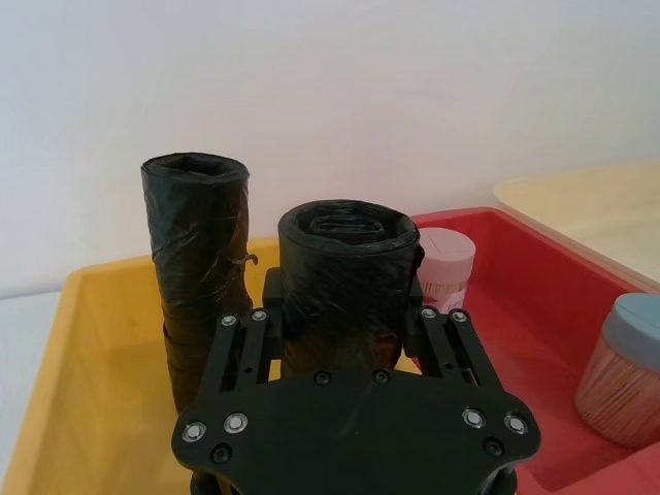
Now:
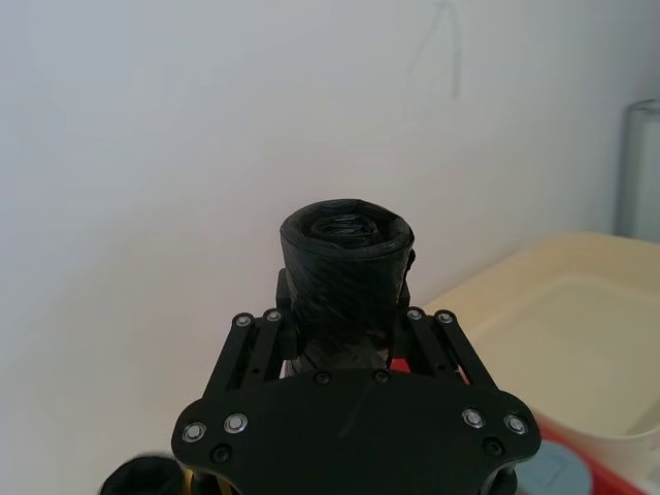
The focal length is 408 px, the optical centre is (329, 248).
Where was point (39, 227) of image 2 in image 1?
out of view
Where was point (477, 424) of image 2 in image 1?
on the gripper
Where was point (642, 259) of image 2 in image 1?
out of view
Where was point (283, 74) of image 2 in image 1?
out of view
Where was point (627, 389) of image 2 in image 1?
out of view
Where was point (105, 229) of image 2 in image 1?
out of view
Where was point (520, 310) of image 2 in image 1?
[604, 240]
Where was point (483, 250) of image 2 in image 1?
[582, 165]
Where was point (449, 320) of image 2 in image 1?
on the gripper
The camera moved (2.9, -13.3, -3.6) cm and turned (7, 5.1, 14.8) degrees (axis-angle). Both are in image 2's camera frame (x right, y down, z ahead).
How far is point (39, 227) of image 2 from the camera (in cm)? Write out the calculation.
In image 1: out of view, so can't triangulate
Depth ≈ 32.3 cm
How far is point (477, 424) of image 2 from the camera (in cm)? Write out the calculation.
In image 1: it moves with the camera, so can't triangulate
Depth ≈ 10.5 cm
